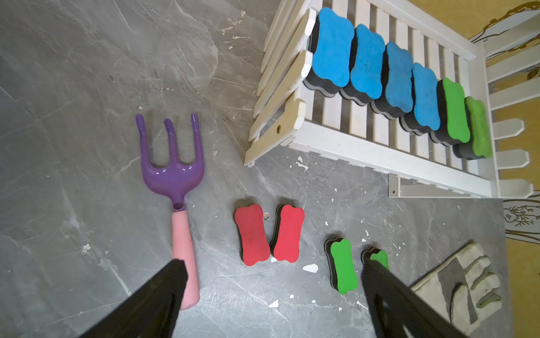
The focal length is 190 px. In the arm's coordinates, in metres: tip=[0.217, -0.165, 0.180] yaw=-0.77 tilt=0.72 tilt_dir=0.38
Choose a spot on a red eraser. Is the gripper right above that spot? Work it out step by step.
Red eraser: at (248, 215)
Spot straight below the gripper: (227, 226)
Offset right in the picture ≈ 0.024 m
Offset up in the picture ≈ 0.014 m
Picture right, in the arm's axes = (cos(yaw), sin(yaw)) = (cos(-0.77), sin(-0.77)) = (0.718, -0.696)
Picture up, in the arm's axes = (-sin(yaw), cos(yaw)) = (0.696, 0.718)
Move = offset right × picture right + offset up × picture up = 0.024 × (0.718, -0.696) + 0.014 × (0.696, 0.718) = (0.027, -0.007) m
New position = tip + move = (0.217, -0.165) + (0.027, -0.007) = (0.244, -0.172) m
Length of the move = √(0.027² + (-0.007)²) = 0.028 m
Lined up (within 0.02 m)? 0.028 ≥ 0.02, so no
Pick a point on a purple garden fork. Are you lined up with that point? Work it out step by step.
Purple garden fork: at (173, 180)
Spot straight below the gripper: (227, 226)
Offset right in the picture ≈ -0.071 m
Offset up in the picture ≈ 0.056 m
Picture right, in the arm's axes = (cos(yaw), sin(yaw)) = (cos(-0.77), sin(-0.77)) = (0.718, -0.696)
Picture up, in the arm's axes = (-sin(yaw), cos(yaw)) = (0.696, 0.718)
Move = offset right × picture right + offset up × picture up = -0.071 × (0.718, -0.696) + 0.056 × (0.696, 0.718) = (-0.012, 0.090) m
New position = tip + move = (0.217, -0.165) + (-0.012, 0.090) = (0.205, -0.075) m
Length of the move = √((-0.012)² + 0.090²) = 0.091 m
Lined up (within 0.02 m)? 0.091 ≥ 0.02, so no
